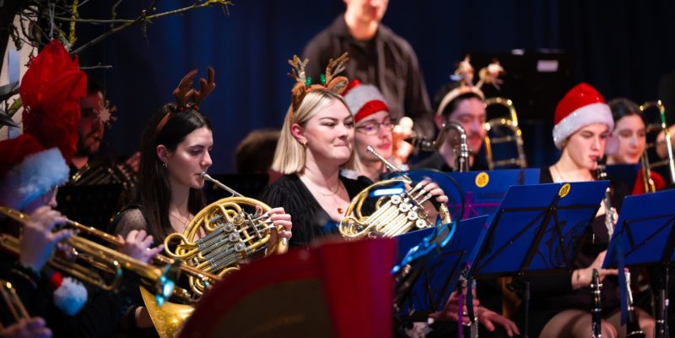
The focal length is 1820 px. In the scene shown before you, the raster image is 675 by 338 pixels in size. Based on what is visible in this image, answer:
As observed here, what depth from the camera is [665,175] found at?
16297 millimetres

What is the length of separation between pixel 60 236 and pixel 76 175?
4.90 metres

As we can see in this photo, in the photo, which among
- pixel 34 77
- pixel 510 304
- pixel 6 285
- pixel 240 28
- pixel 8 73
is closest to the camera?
pixel 6 285

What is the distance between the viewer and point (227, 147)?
45.0 ft

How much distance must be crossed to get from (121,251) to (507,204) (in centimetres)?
256

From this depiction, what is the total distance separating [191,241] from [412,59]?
27.4 feet

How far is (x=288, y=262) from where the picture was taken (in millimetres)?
4379

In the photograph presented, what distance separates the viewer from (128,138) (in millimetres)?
12430

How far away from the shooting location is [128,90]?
12.1 metres

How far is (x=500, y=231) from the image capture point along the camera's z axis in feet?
27.0

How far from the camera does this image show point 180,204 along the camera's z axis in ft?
27.0

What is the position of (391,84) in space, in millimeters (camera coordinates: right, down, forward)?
(451, -714, 15297)

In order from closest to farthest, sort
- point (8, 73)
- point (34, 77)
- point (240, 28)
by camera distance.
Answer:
point (34, 77) < point (8, 73) < point (240, 28)

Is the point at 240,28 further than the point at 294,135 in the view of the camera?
Yes

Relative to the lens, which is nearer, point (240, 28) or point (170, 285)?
point (170, 285)

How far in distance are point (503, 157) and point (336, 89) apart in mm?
8452

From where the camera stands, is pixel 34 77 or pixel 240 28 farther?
pixel 240 28

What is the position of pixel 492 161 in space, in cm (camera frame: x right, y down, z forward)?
(145, -7, 1700)

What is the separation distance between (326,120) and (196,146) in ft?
3.39

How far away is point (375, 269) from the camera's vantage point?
441cm

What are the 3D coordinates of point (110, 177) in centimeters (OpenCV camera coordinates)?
(-130, 5, 1037)

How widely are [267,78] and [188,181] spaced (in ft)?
20.5

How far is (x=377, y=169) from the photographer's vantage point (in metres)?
11.3
